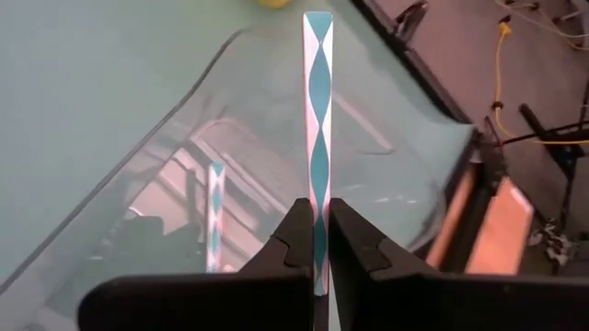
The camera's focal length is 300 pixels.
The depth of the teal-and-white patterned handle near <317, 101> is 0.09 m.
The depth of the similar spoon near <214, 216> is 0.24 m.
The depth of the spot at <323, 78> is 0.09 m.
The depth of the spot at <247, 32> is 0.30 m.
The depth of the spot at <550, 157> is 2.17 m.
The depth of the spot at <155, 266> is 0.22 m.
